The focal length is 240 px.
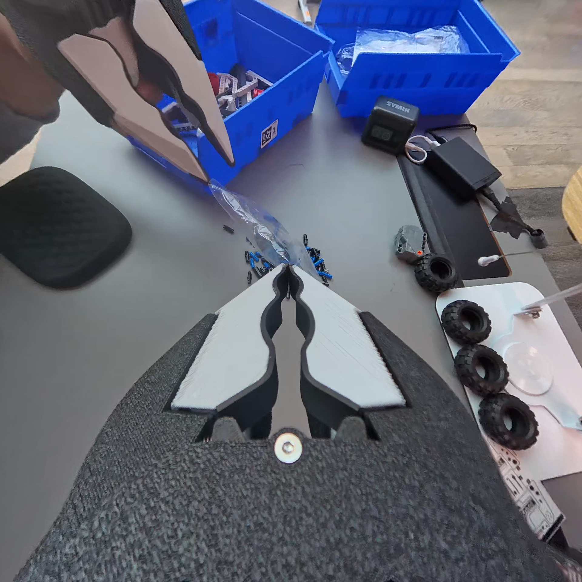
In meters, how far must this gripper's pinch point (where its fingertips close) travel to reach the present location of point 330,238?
0.22

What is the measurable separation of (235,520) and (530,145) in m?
2.34

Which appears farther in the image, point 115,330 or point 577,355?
point 577,355

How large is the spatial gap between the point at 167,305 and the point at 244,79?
445mm

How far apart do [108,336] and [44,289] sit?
0.342ft

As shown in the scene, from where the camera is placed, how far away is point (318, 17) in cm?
46.2

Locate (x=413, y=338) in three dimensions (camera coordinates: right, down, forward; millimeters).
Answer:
(158, 61, 315)

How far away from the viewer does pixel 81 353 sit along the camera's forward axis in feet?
0.90

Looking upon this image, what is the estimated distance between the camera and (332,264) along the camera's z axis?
34.5 centimetres

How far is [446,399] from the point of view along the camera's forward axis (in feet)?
0.21

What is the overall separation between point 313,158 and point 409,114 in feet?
0.52

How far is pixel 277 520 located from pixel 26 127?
41.3 cm

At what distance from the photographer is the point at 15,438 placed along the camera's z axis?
0.795 ft

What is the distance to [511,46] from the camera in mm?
402

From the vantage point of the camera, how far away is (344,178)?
40.4 cm

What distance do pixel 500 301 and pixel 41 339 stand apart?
0.58 meters

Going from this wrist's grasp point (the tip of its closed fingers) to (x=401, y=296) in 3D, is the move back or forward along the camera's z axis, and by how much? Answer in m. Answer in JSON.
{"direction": "forward", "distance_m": 0.182}

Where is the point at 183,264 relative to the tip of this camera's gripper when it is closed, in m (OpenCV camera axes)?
(-0.143, -0.021, 0.173)

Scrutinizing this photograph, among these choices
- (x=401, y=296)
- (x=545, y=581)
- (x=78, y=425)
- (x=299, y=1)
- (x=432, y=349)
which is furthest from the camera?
(x=299, y=1)

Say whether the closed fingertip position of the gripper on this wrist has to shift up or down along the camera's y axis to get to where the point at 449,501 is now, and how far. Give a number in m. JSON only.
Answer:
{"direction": "down", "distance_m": 0.053}

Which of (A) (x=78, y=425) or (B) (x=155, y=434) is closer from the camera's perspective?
(B) (x=155, y=434)

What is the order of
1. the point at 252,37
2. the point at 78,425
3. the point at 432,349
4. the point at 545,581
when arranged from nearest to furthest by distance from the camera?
1. the point at 545,581
2. the point at 78,425
3. the point at 432,349
4. the point at 252,37

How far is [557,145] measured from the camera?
156.5 cm

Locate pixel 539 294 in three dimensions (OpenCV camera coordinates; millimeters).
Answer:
(356, 5, 350)

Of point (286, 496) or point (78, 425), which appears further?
point (78, 425)

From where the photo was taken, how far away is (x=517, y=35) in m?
2.06

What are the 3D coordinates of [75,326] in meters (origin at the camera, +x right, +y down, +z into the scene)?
(-0.251, 0.042, 0.285)
